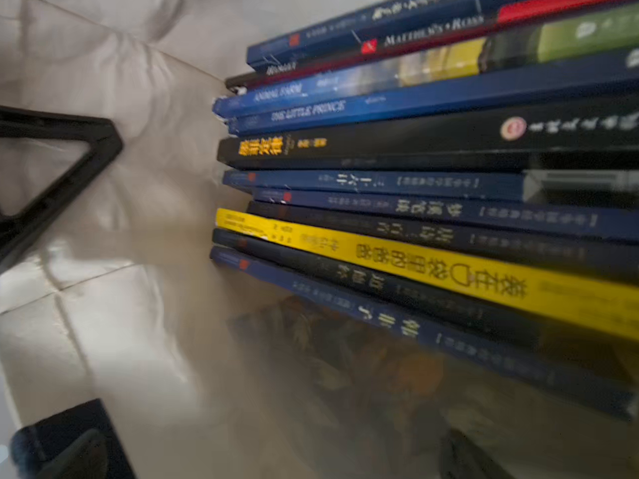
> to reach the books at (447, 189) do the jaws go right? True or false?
True
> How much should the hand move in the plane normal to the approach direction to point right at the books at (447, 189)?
Move 2.5 in right and 2.1 in up.
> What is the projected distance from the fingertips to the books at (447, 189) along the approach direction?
2.4 in along the approach axis.
